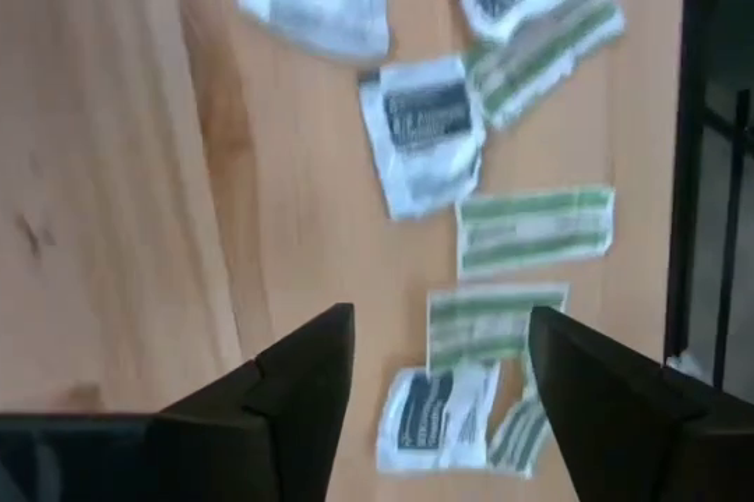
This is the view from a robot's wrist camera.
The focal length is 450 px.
- Give me the side offset to the green-white strip packet at <522, 230>, measured from the fingertips. Use centimetres. Format: JSON Count right as positive.
- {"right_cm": 4.2}
- how to center the jaws on the white packet at <423, 120>? left or right, up or down, how much
Use centimetres. Format: JSON Count right and up as positive.
- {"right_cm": -0.4, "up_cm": 4.5}
- how far in front of the tool tip is the white packet at <423, 120>, along the approach
Use centimetres. Format: JSON
- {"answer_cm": 8.2}
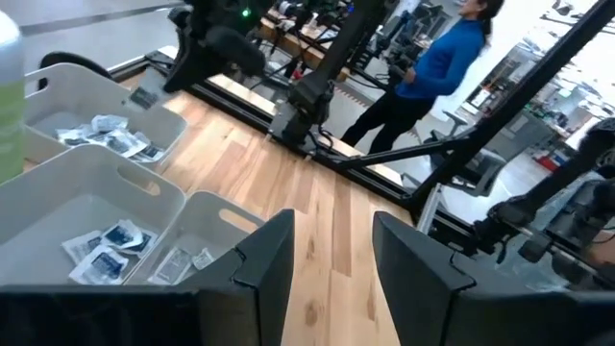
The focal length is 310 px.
- Give me the side offset to the small white packet at <122, 236>, measured from the fingertips. Use centimetres. Format: JSON Positive means right.
- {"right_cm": -23.2}
- how far in front of the tool tip is the small white packet at <122, 236>, along the approach
Use centimetres. Format: JSON
- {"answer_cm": 22.0}
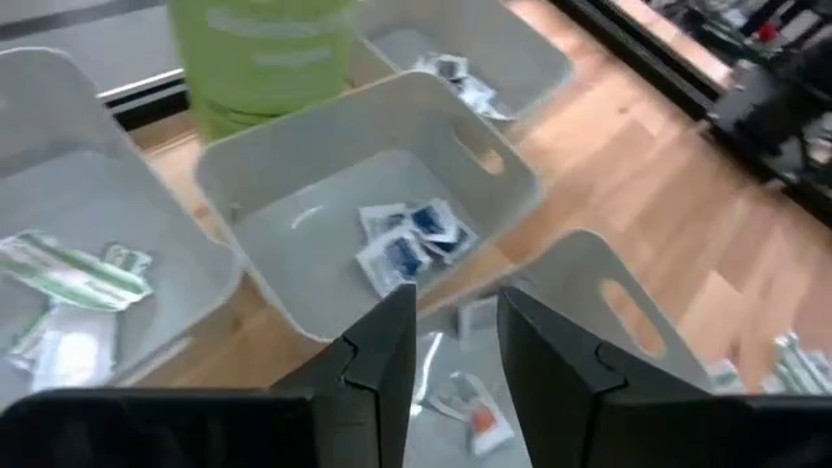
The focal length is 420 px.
- Give me the side offset to the bin at <391, 144>, measured from the fingertips. Use centimetres. Format: JSON Positive means right.
- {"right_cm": -3.5}
- how far in front of the tool tip is the bin at <391, 144>, along the approach
Use centimetres. Format: JSON
- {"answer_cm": 28.0}
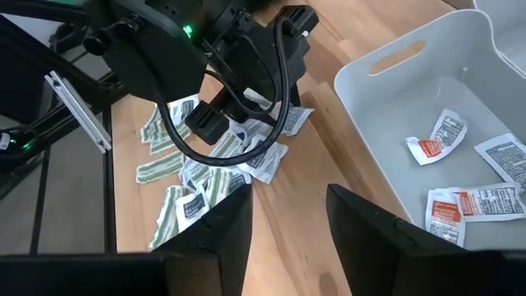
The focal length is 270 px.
- Give me the side offset to the small white packet at <503, 150>, measured from the fingertips. Use centimetres. Format: JSON Positive means right.
- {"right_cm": 20.1}
- how far in front of the tool tip is the grey bin at <457, 77>, along the approach
Use centimetres. Format: JSON
- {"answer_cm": 19.1}
